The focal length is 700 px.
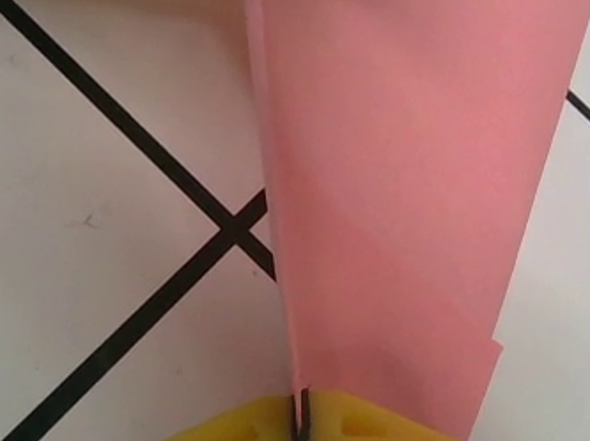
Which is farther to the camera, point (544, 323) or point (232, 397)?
point (544, 323)

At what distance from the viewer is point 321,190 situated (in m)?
0.130

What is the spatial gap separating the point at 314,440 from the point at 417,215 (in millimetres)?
67

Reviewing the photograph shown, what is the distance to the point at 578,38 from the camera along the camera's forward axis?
0.193m

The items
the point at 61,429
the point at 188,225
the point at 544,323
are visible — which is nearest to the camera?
the point at 61,429

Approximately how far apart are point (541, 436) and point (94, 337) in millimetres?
90

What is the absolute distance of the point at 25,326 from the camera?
0.114 meters

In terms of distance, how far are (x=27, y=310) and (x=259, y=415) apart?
5.1 centimetres

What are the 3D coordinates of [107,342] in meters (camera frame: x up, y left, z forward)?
(-0.020, 0.031, 0.118)

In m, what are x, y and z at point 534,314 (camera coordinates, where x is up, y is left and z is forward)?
(-0.020, -0.052, 0.154)

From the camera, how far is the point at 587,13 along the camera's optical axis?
0.200 meters

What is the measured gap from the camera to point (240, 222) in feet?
0.445

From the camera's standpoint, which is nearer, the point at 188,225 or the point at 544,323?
the point at 188,225

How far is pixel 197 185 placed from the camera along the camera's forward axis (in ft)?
0.443

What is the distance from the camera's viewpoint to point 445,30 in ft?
0.485

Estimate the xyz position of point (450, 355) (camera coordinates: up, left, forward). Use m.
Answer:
(-0.025, -0.029, 0.133)

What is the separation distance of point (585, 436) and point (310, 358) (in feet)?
0.216

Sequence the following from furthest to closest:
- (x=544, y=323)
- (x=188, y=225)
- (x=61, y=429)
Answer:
(x=544, y=323) > (x=188, y=225) > (x=61, y=429)

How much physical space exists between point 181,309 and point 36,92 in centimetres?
4.9

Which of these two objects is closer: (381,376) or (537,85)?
(381,376)

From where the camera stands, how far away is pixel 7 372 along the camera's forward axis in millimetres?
110

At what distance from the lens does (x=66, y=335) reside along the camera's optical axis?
0.116 meters

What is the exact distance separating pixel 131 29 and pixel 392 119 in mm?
57
